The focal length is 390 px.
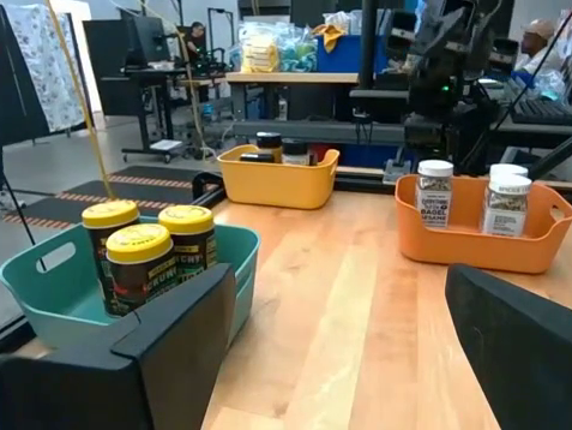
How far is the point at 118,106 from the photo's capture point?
14.862 ft

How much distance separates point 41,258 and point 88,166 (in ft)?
13.10

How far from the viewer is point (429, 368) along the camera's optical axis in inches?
12.61

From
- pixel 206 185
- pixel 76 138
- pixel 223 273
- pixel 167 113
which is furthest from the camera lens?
pixel 76 138

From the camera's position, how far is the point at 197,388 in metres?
0.08

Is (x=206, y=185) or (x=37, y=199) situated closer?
(x=206, y=185)

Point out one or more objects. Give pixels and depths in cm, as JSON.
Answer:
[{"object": "table", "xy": [336, 360], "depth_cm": 33.2}]

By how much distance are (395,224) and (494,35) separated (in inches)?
11.41

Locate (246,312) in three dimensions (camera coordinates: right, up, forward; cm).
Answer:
(-3.7, -9.3, 37.2)

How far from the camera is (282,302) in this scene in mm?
414

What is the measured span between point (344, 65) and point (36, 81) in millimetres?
3849

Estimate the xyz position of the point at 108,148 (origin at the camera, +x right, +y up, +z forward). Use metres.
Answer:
(-2.042, 0.768, 4.561)

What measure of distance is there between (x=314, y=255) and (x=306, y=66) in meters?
2.10

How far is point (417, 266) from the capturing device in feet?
1.54

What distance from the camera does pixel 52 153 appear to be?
4.41 m

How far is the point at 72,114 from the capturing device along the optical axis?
15.881ft

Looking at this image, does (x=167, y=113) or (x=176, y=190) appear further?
(x=167, y=113)

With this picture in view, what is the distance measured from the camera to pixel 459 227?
22.30 inches
